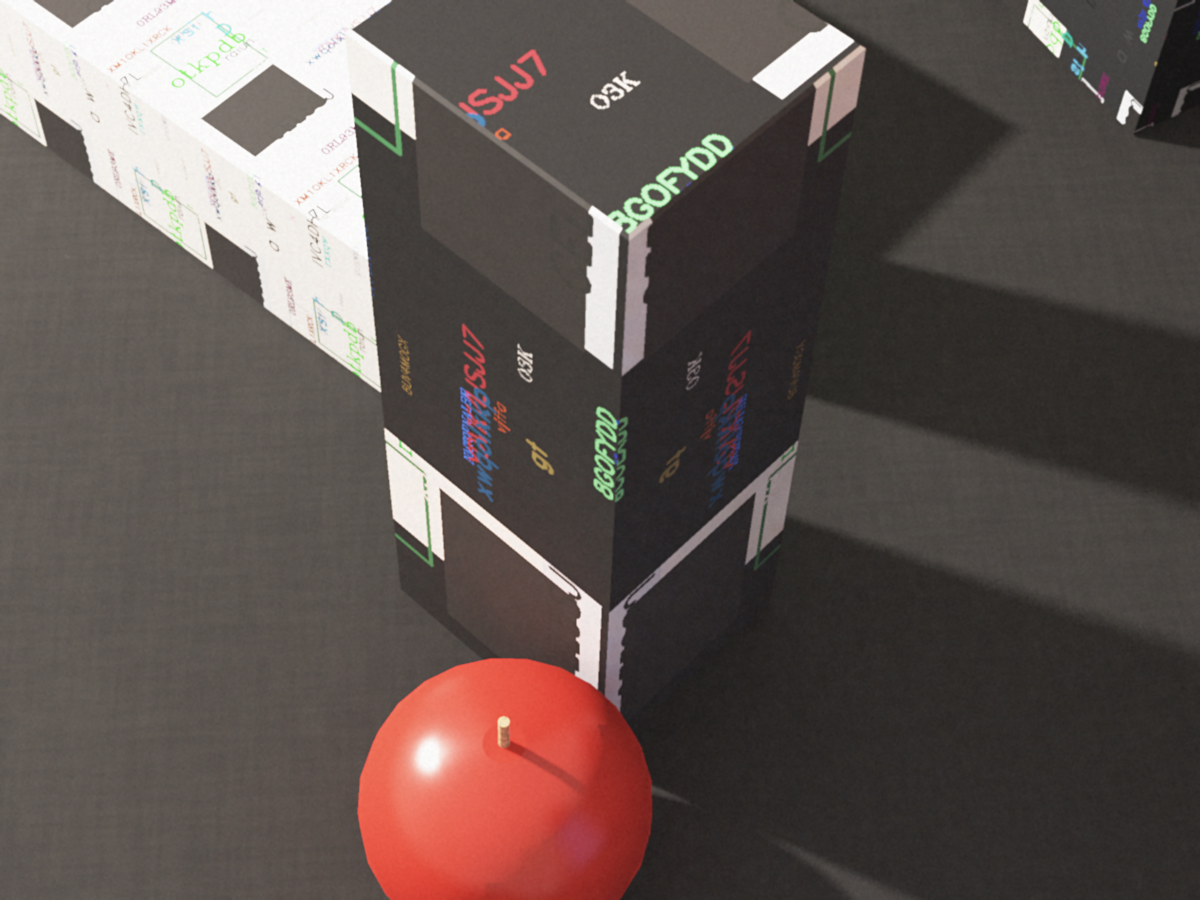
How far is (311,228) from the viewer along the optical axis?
0.574 m

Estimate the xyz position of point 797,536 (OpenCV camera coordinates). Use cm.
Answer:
(5.3, 2.3, 58.9)

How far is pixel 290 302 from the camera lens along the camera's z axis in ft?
2.014

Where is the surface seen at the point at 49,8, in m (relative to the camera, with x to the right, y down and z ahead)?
(-0.154, -0.124, 0.611)

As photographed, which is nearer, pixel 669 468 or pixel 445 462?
pixel 669 468

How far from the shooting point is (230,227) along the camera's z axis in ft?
1.997

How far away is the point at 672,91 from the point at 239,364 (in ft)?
0.816

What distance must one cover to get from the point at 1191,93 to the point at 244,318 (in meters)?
0.298

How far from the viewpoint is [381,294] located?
0.469 meters

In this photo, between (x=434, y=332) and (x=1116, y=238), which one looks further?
(x=1116, y=238)

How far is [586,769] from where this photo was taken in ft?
1.587

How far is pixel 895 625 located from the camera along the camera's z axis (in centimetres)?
57.4

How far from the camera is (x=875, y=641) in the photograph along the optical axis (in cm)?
57.1

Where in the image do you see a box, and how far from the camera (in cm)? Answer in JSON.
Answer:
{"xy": [597, 312], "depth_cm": 40.6}

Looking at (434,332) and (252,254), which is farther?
(252,254)

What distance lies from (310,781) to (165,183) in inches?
7.18

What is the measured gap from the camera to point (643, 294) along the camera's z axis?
40.0 centimetres

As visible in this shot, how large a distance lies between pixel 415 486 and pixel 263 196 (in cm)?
10.6
